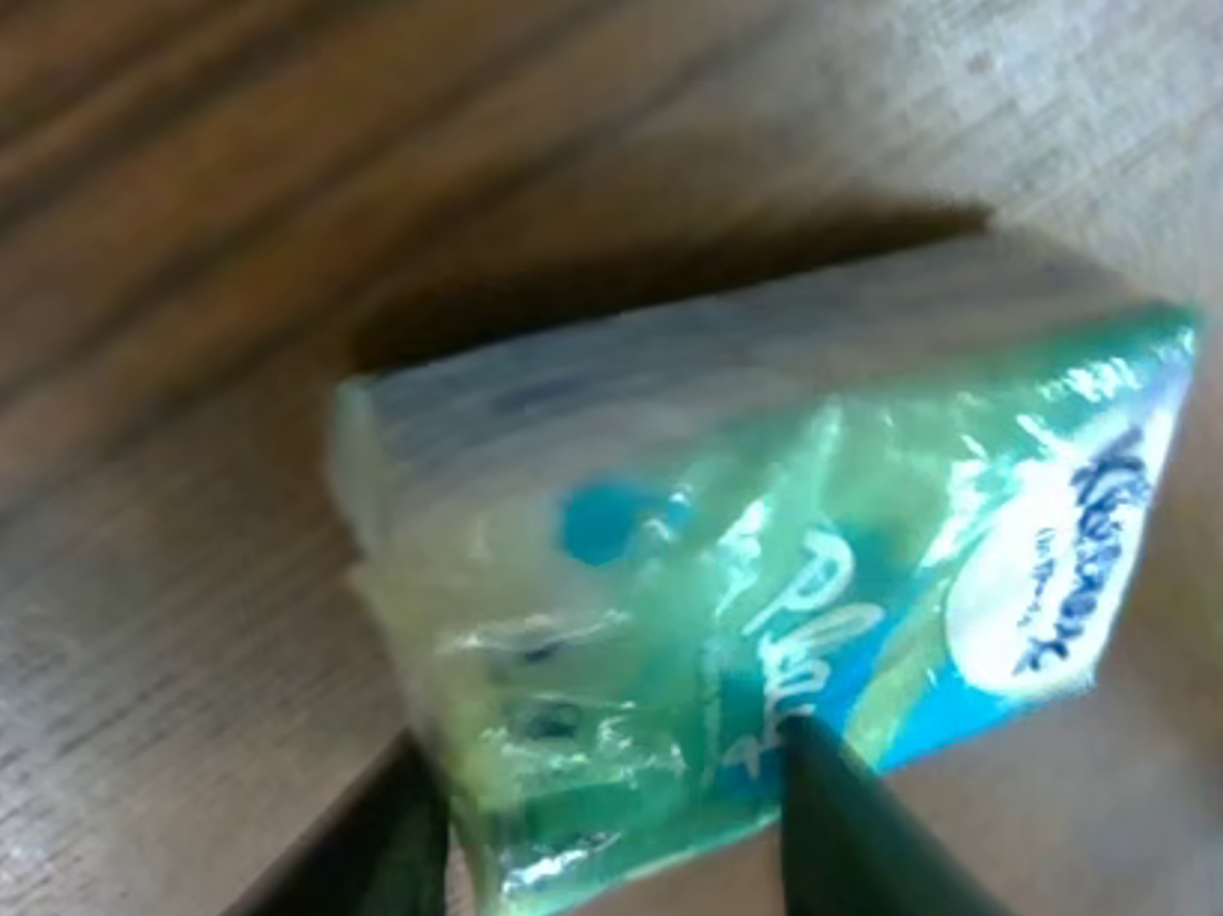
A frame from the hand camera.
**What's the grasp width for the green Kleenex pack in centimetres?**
4.9

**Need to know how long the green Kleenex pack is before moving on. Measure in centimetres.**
7.3

